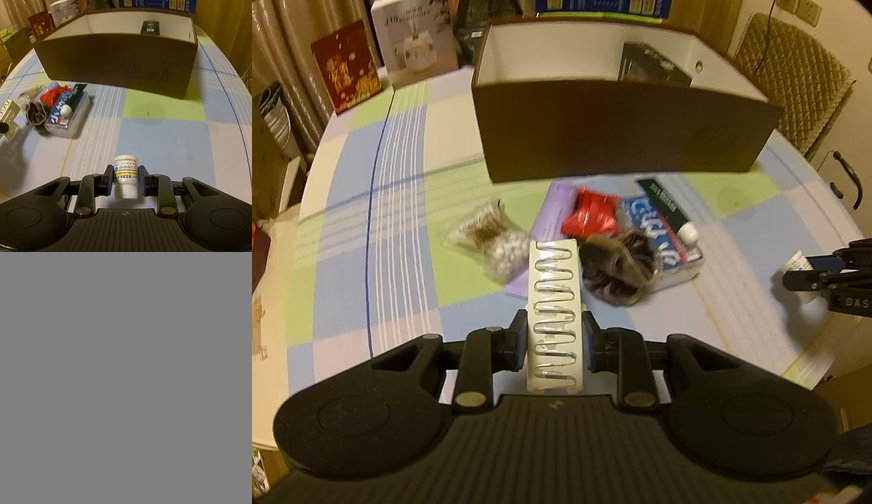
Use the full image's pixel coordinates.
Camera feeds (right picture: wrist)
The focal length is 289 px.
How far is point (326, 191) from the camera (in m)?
0.295
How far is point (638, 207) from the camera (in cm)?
24.6
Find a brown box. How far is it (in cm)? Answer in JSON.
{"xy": [620, 132], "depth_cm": 25.8}
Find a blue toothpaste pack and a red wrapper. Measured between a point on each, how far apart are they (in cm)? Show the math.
Blue toothpaste pack: at (662, 241), depth ≈ 22.6 cm
Red wrapper: at (592, 214), depth ≈ 23.9 cm
Gap in the image plane ≈ 6.3 cm
Depth gap = 23.9 - 22.6 = 1.3 cm
Total distance = √(gap in the image plane² + depth gap²) = √(6.3² + 1.3²) = 6.4 cm
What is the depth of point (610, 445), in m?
0.046
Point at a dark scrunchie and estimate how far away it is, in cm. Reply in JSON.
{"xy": [619, 268], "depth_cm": 19.4}
